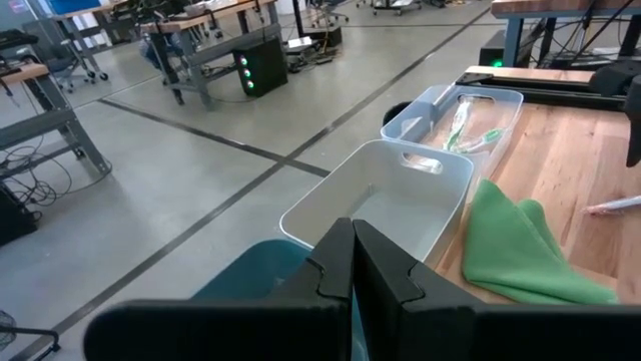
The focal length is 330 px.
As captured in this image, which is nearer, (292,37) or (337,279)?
(337,279)

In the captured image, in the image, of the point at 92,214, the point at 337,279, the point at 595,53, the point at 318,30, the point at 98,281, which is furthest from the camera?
the point at 318,30

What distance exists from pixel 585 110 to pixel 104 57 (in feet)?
23.958

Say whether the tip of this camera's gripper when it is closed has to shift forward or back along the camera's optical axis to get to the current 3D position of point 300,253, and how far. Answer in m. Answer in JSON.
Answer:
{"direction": "forward", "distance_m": 0.187}

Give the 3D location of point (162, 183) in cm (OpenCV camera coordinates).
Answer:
(-115.8, -0.1, 233.9)

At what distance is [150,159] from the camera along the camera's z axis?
2.685 metres

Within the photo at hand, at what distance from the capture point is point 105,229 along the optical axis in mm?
1986

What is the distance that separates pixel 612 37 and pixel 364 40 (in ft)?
9.470

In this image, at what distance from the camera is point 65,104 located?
2372 mm

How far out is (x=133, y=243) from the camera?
183.1 centimetres

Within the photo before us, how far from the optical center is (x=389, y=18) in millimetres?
5635

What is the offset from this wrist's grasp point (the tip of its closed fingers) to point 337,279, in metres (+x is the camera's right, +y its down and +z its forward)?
(-0.007, 0.001, -0.043)

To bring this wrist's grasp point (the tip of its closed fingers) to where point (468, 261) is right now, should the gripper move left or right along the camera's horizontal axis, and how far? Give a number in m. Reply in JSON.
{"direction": "right", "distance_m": 0.140}

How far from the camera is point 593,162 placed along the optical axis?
442mm

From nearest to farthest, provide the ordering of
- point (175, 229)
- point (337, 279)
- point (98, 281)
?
point (337, 279), point (98, 281), point (175, 229)

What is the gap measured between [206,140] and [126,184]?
2.343 feet

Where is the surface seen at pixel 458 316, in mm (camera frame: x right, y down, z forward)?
(17, 16, 39)

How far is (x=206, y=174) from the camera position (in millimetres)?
2334

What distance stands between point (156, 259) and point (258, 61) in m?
2.420

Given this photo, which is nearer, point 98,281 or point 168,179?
point 98,281

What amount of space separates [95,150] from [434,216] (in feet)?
9.541

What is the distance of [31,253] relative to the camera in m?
1.900

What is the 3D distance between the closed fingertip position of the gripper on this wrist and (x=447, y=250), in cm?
28.6

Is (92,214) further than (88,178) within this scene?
No

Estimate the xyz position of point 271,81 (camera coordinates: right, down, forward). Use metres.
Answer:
(-0.564, -1.128, 3.609)

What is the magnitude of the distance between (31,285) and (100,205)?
0.662m

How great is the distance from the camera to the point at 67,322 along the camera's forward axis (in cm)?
144.2
